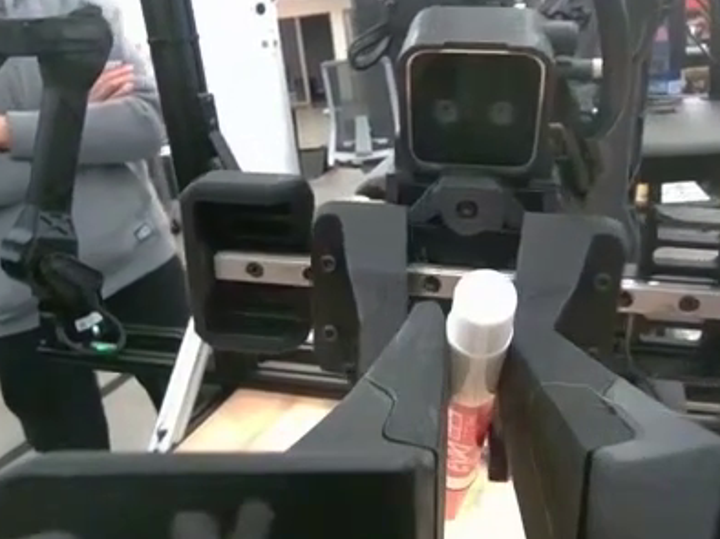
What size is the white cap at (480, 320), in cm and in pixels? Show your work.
Physical size: about 1.3 cm
Opposite edges: (475, 357), (487, 270)
Size in pixels = sqrt((487 - 475)^2 + (357 - 270)^2) = 88 px
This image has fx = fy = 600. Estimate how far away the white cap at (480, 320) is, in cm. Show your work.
Distance = focal length * physical size / size in pixels = 600 * 1.3 / 88 = 8.9 cm
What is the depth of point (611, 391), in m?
0.070
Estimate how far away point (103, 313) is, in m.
0.708
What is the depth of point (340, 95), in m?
3.799
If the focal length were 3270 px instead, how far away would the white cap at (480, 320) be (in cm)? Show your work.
Distance = focal length * physical size / size in pixels = 3270 * 1.3 / 88 = 48.3 cm
